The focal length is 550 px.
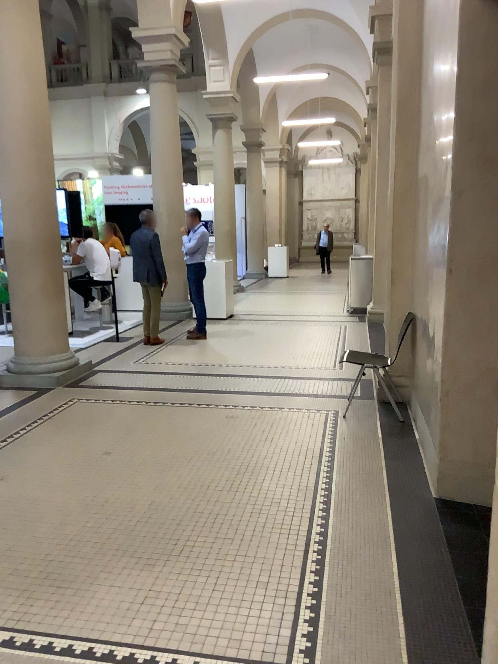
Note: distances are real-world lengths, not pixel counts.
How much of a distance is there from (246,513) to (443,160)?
2710 millimetres

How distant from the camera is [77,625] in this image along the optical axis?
2.14m

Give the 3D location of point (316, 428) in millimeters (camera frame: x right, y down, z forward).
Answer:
(506, 747, 4211)

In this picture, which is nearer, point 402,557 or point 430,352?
point 402,557

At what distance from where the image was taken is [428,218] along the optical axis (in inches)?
161

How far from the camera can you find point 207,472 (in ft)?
11.4

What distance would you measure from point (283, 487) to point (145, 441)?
122 cm

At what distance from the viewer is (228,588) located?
7.66ft

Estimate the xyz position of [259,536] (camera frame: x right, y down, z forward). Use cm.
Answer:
(5, 102, 272)

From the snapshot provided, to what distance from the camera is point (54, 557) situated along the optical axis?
2.59 m

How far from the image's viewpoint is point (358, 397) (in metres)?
4.93

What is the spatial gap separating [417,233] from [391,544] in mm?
2506

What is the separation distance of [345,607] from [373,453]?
158 centimetres

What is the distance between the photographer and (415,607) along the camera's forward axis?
2203mm

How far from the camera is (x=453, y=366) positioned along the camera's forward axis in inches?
117

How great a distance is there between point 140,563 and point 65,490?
95 centimetres

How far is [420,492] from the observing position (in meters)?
3.12

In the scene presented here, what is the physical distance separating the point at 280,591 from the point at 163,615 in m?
0.49

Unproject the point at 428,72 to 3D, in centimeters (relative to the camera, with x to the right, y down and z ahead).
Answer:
(118, -170, 365)
